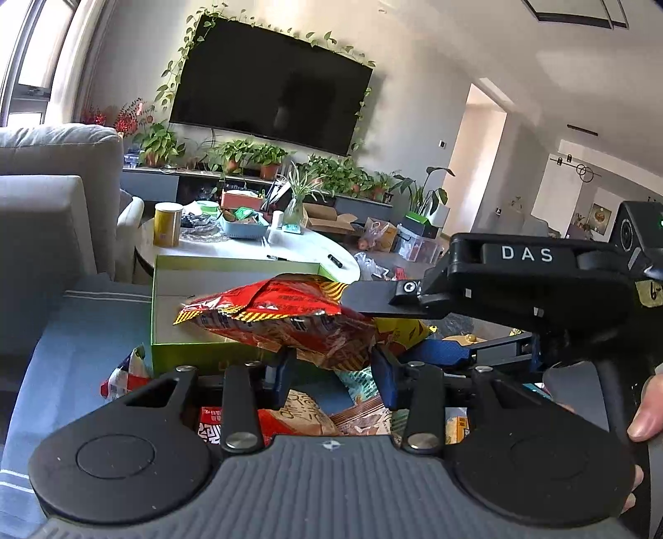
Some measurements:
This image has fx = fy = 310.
Of point (520, 147) and point (234, 234), the more remote from the camera is point (520, 147).
From where the picture was taken, point (271, 15) is about 1.60 m away.
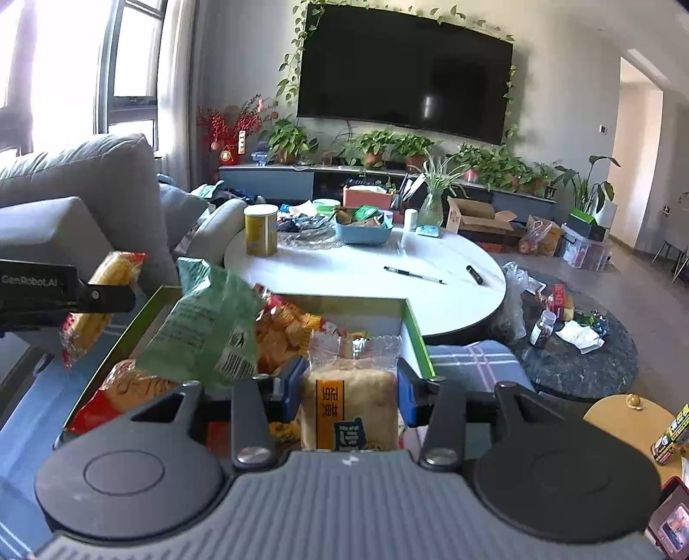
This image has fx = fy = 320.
Of point (463, 206) and point (499, 286), the more remote from the camera is point (463, 206).
From where the picture was taken, point (590, 286) is about 1.60 m away.
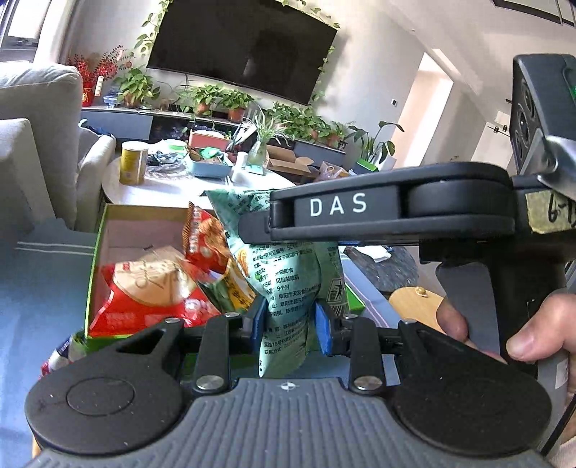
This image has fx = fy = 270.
Of point (392, 301) and point (362, 278), the more remote from the camera is point (392, 301).
From where the picture was taken, point (157, 83) is about 1.56 m away.
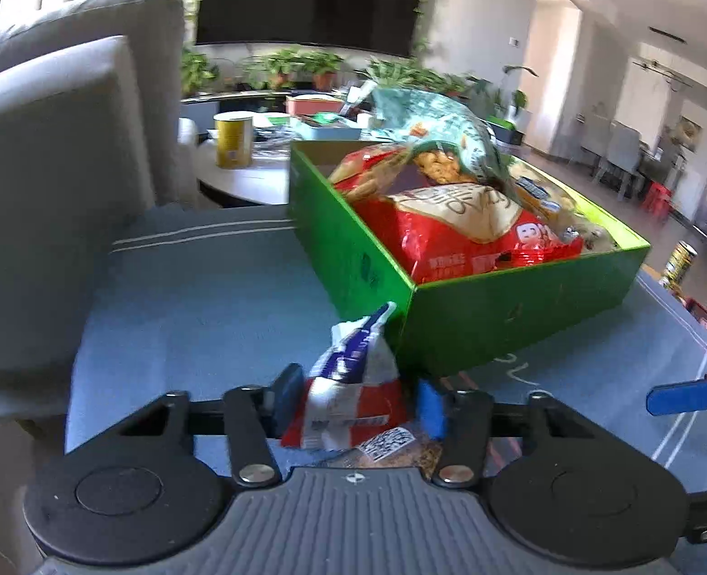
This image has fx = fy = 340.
Of point (586, 126) and point (326, 137), the more remote from the camera is point (586, 126).
From where the picture was taken, point (613, 191) is about 2.91 m away.
